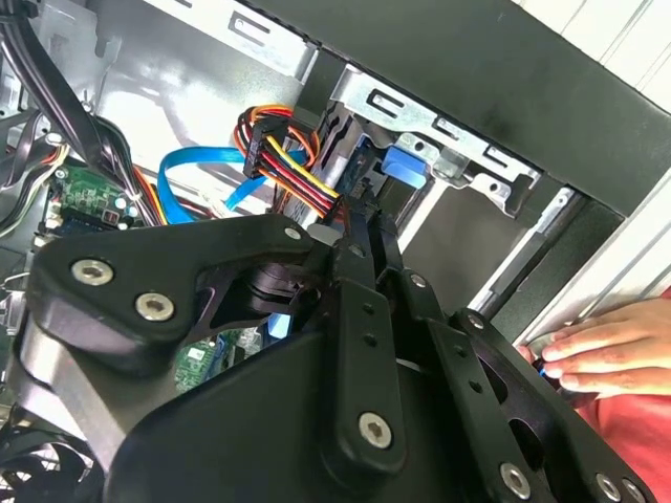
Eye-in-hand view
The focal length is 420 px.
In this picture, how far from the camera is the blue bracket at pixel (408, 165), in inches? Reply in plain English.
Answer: In this image, the depth of the blue bracket at pixel (408, 165) is roughly 6.1 in.
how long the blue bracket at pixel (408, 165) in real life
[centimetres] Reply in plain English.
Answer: The estimated length of the blue bracket at pixel (408, 165) is 1.8 cm.
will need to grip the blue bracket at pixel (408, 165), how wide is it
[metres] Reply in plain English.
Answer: The physical width of the blue bracket at pixel (408, 165) comes out to 0.011 m.
